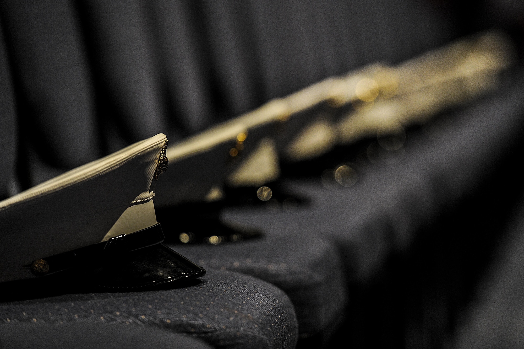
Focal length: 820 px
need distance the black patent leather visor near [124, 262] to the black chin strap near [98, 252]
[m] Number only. 0.027
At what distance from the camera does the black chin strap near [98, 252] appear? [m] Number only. 0.781
